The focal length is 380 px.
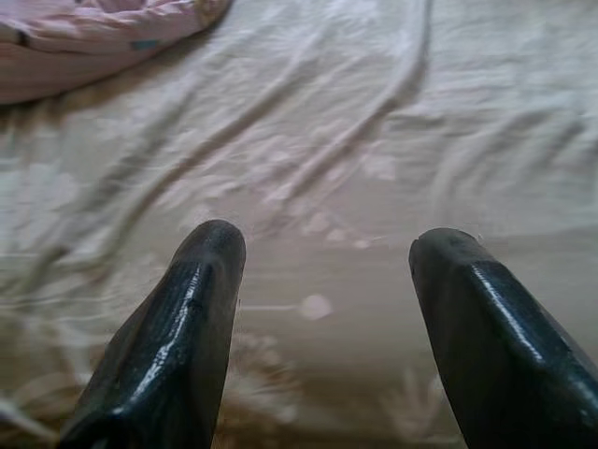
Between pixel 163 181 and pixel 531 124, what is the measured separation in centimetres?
37.2

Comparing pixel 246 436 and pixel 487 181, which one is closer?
pixel 246 436

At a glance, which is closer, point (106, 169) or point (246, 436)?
point (246, 436)

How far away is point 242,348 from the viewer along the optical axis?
283mm

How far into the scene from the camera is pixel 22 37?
400 mm

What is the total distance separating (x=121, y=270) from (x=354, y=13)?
45.0cm

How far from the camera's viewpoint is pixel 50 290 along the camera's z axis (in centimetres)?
31.3

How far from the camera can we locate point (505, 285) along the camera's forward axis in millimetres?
68

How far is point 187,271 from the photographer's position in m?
0.071

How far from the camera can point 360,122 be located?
401 mm

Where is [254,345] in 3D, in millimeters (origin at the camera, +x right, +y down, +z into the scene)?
(-35, 91, 283)

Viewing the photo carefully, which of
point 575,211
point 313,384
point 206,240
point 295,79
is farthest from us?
point 295,79

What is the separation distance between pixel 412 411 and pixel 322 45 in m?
0.424

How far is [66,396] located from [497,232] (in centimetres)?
36.6

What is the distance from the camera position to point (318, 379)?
0.274 meters

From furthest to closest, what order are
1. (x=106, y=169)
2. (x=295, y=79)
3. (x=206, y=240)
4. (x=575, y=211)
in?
(x=295, y=79)
(x=106, y=169)
(x=575, y=211)
(x=206, y=240)

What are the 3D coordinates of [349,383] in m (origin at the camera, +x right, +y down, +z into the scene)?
(0.035, 0.115, 0.272)

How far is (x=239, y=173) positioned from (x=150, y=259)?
115mm

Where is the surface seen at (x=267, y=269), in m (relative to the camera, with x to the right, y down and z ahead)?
(-0.028, 0.038, 0.312)

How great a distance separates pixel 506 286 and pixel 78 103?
19.69 inches

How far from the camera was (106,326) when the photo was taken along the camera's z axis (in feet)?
0.978

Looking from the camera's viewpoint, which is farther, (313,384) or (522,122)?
(522,122)

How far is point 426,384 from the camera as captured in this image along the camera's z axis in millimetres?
266
